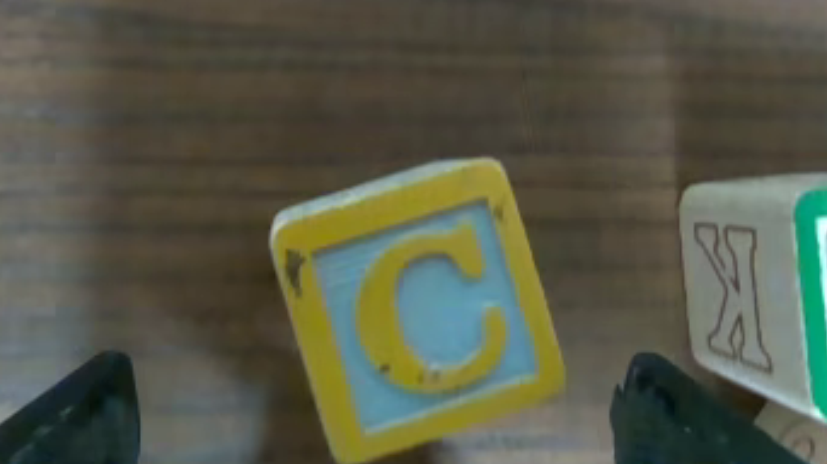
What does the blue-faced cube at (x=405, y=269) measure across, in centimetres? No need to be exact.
3 cm.
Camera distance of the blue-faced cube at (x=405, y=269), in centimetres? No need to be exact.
9 cm.
